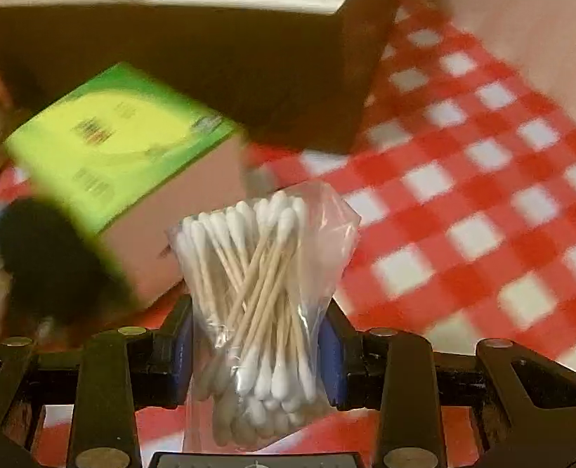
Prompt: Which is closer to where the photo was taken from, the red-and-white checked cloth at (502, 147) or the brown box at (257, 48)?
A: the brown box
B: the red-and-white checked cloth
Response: A

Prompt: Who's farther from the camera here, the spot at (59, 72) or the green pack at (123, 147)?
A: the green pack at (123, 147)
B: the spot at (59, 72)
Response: B

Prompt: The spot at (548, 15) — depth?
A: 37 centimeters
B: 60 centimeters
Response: A

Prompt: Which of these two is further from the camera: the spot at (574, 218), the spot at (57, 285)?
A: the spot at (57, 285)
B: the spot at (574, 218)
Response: B

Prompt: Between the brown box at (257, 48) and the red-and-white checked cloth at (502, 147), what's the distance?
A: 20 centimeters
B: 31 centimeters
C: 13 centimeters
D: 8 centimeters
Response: A

